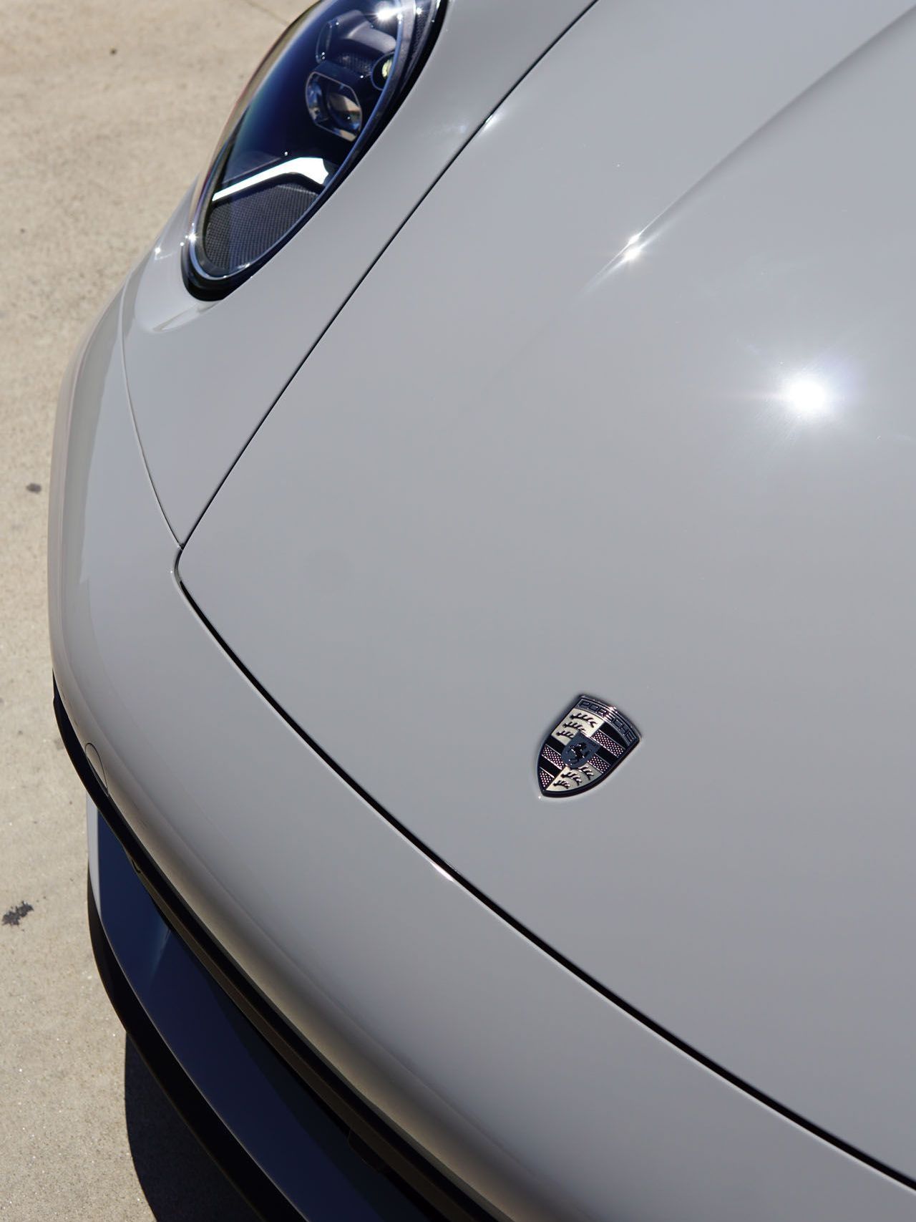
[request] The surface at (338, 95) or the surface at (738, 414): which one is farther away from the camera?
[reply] surface at (338, 95)
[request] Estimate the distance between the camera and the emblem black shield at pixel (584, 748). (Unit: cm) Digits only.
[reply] 94.7
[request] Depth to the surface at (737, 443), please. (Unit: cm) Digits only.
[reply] 98.9
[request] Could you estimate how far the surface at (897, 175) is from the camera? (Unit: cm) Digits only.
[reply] 104.9
